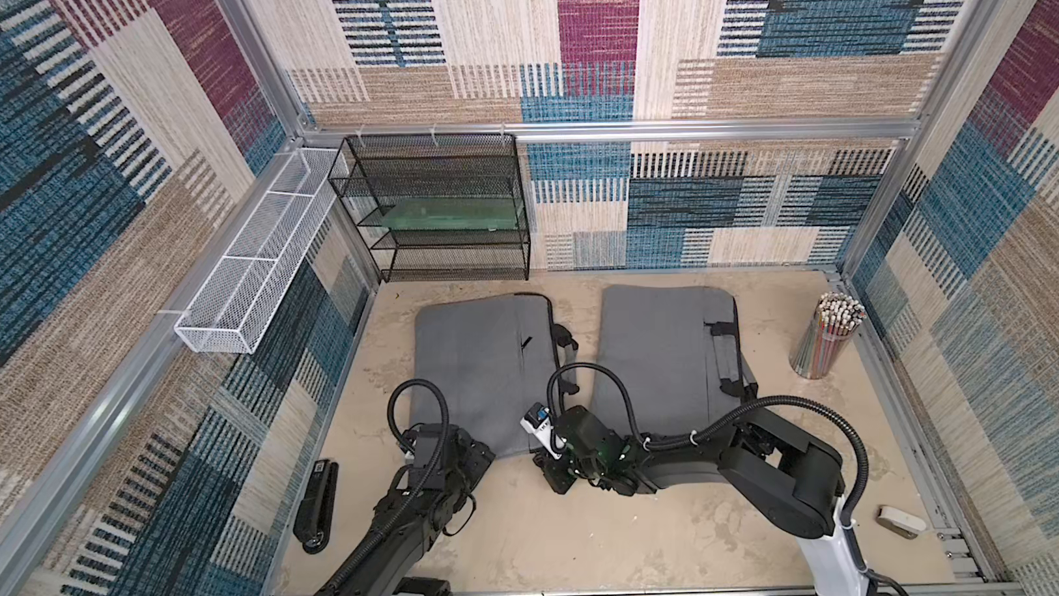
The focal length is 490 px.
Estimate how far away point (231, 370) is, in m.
0.78
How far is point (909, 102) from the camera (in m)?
0.95
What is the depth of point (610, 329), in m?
1.09
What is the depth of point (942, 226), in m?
0.94
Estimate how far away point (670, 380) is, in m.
0.98
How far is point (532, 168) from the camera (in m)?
1.05
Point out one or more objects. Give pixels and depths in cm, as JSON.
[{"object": "black wire mesh shelf", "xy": [430, 206], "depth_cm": 99.6}, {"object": "green tray on shelf", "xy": [454, 215], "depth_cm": 95.1}, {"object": "cup of pencils", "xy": [836, 316], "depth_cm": 90.0}, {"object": "white eraser block", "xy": [905, 524], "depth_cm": 81.7}, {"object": "black stapler", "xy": [324, 484], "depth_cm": 87.6}, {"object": "white wire mesh basket", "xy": [226, 311], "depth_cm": 71.3}]
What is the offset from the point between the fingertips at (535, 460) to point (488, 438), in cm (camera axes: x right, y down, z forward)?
-9.2, -3.7, 1.7
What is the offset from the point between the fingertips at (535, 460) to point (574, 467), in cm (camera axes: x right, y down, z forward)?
7.6, -2.3, -11.9
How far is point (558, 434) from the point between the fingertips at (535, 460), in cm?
20.6
